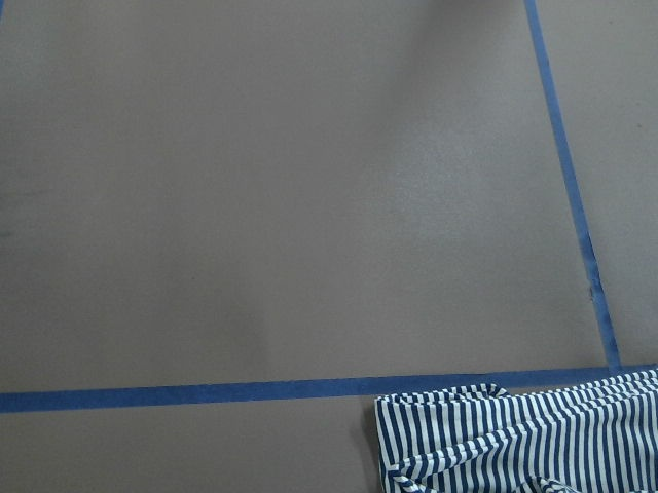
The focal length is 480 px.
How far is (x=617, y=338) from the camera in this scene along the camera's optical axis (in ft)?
1.030

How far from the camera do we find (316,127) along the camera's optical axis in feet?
1.071

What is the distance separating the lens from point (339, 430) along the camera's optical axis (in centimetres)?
26.8

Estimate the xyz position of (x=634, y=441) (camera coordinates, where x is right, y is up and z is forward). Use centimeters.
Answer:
(18.4, -11.6, 28.7)

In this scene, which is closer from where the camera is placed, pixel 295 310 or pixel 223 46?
pixel 295 310

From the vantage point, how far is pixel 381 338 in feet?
0.945

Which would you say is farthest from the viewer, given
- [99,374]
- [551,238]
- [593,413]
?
[551,238]

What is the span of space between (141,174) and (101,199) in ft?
0.092

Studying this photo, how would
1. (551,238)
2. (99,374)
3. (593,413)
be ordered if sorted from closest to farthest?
(99,374), (593,413), (551,238)

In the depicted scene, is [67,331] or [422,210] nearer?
[67,331]

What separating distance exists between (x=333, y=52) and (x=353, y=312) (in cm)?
19.1

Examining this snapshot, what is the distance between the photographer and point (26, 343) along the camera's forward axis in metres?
0.256

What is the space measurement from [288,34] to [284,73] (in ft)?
0.114

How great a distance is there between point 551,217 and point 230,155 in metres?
0.224

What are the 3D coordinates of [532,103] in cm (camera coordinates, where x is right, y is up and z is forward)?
(15.4, 11.1, 36.4)

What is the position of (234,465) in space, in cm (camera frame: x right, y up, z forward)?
(-5.0, -11.5, 25.4)

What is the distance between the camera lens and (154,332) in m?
0.268

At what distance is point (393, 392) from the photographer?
0.917ft

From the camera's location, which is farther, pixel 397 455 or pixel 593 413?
pixel 593 413

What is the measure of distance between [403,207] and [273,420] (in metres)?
0.156

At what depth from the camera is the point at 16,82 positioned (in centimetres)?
30.2

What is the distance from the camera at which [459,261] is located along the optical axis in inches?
12.29

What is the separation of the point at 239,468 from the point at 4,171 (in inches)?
8.68
